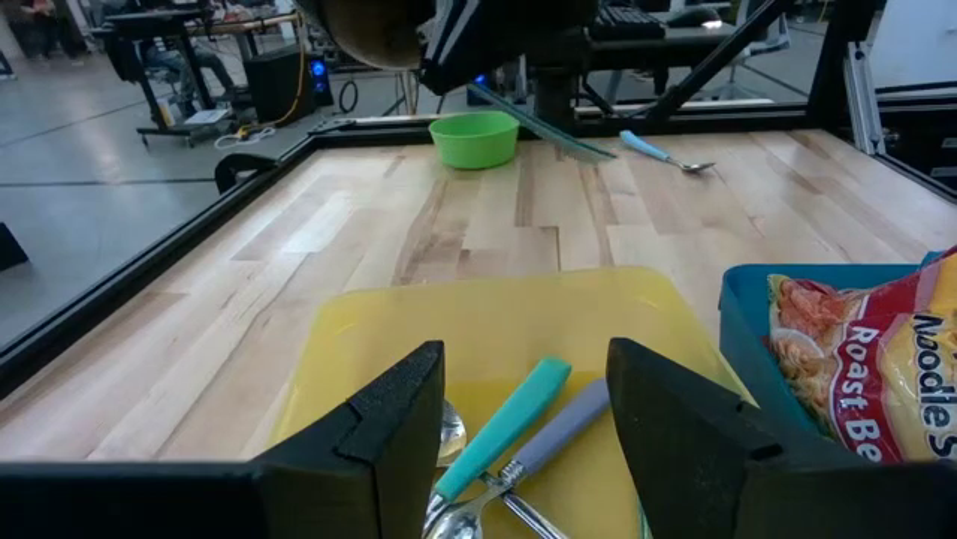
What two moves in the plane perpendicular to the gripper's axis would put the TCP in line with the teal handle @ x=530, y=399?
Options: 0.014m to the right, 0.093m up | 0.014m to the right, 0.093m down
0.014m to the right, 0.093m down
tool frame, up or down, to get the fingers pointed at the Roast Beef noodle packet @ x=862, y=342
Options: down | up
down
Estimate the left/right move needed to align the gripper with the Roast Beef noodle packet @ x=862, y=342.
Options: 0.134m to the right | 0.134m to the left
0.134m to the right
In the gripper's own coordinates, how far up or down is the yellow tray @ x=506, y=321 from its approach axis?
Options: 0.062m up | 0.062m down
0.062m down
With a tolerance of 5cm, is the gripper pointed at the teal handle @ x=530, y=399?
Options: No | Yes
No
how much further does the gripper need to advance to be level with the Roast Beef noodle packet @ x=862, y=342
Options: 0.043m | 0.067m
0.067m
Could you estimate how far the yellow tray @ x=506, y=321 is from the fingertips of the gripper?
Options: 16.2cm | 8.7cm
16.2cm
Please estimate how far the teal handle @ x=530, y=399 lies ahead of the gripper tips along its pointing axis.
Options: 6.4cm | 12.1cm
12.1cm
